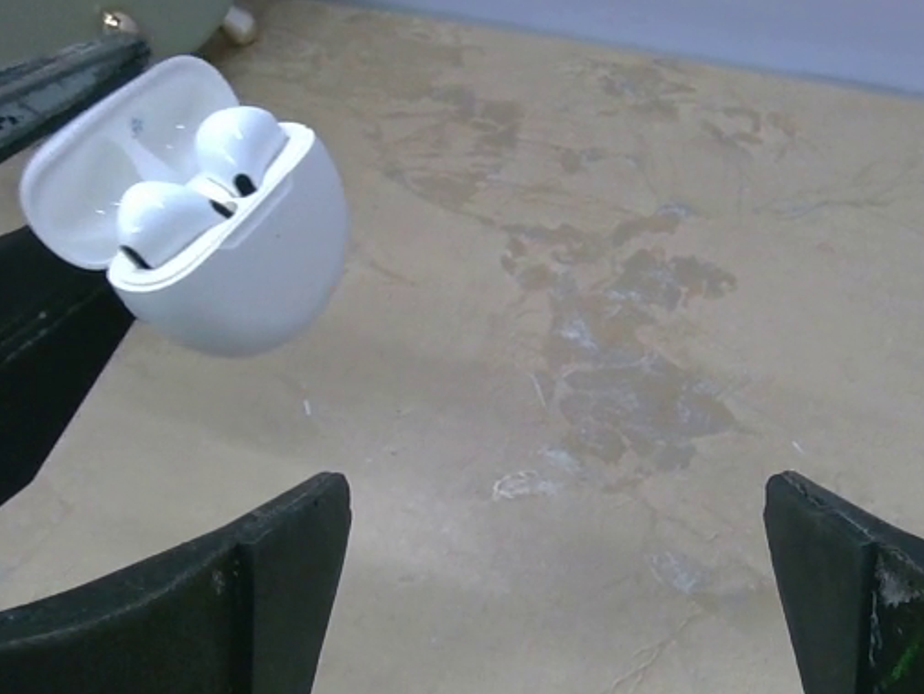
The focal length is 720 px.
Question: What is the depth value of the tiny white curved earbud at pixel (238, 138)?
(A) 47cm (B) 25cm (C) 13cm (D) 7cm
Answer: C

